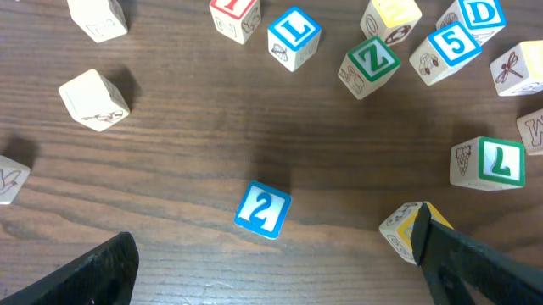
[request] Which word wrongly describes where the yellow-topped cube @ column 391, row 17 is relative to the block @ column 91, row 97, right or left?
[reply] left
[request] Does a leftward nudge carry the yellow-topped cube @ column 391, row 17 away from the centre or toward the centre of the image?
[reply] toward the centre
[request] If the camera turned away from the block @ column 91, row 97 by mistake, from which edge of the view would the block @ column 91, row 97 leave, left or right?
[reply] left
